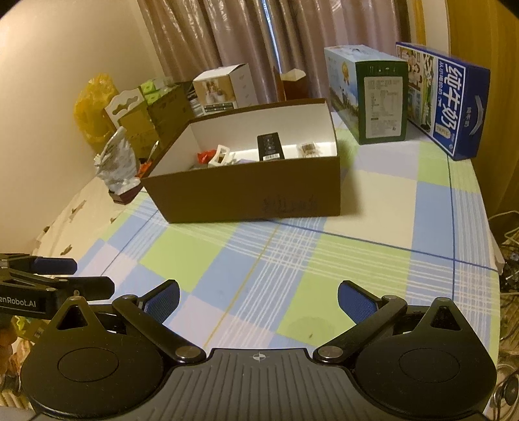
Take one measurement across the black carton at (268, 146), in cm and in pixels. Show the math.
Actual size ~ 4.3 cm
Edge pixels: (258, 148), (281, 145)
Size in the image = sqrt((281 - 258)**2 + (148 - 145)**2) = 23 px
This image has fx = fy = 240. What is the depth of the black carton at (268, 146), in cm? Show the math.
Depth = focal length * actual size / size in the image = 240 * 4.3 / 23 = 44.9 cm
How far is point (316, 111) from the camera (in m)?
0.492
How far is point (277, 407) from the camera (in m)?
0.039
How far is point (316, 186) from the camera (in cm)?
35.3
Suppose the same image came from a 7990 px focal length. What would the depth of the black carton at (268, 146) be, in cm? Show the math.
Depth = focal length * actual size / size in the image = 7990 * 4.3 / 23 = 1493.8 cm
